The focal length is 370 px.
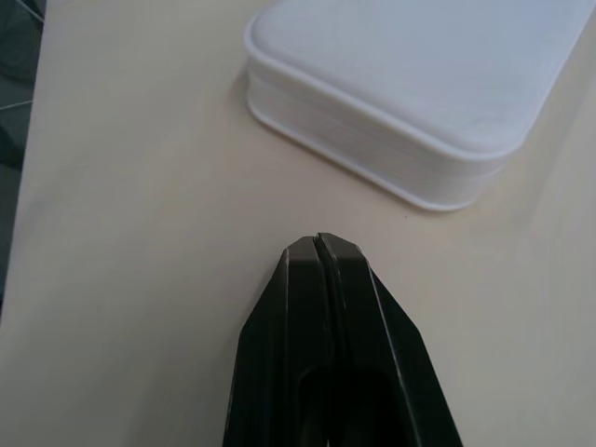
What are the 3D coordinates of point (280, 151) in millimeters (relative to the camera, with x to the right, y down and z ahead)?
(-4, -24, 125)

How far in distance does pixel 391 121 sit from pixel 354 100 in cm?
1.1

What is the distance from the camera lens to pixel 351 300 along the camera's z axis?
63 millimetres

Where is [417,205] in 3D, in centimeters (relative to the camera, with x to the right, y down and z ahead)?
(3.9, -0.6, 11.3)

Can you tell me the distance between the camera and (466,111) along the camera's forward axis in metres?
0.091

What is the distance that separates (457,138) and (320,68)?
0.129 ft

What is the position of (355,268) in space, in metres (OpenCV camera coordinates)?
(0.012, 0.008, 0.069)

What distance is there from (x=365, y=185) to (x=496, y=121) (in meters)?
0.040

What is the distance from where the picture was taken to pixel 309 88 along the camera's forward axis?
99mm

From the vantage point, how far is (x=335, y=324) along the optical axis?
62 millimetres

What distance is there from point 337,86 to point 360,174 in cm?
3.0

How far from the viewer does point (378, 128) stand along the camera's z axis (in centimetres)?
9.5

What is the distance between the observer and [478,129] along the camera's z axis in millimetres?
89

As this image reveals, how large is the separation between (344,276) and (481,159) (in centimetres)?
4.9

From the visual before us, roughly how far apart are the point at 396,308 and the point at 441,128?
48 mm

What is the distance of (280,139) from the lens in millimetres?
127

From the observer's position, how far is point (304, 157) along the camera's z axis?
12.5cm

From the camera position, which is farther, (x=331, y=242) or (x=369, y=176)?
(x=369, y=176)

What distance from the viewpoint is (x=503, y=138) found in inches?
3.46
